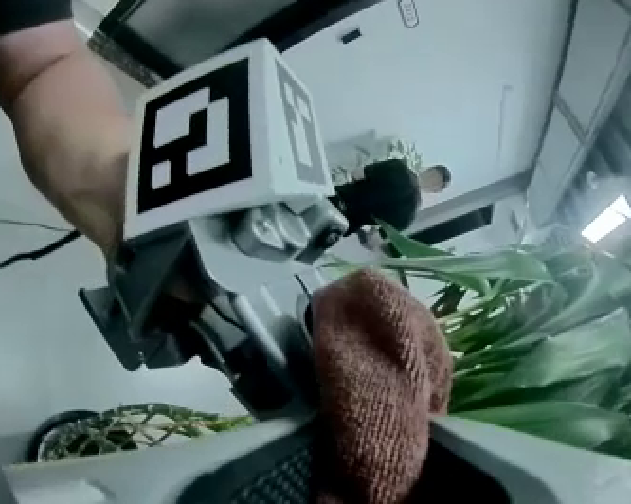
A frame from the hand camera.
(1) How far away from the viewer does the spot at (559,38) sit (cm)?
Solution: Maybe 165.8 cm.
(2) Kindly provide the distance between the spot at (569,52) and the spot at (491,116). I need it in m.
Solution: About 1.198 m apart.
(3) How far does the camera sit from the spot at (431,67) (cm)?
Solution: Its depth is about 209.7 cm.
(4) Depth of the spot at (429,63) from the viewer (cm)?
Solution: It's roughly 206.4 cm from the lens.
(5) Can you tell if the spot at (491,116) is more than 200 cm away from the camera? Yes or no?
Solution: Yes.
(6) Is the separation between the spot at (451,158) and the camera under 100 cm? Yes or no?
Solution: No.
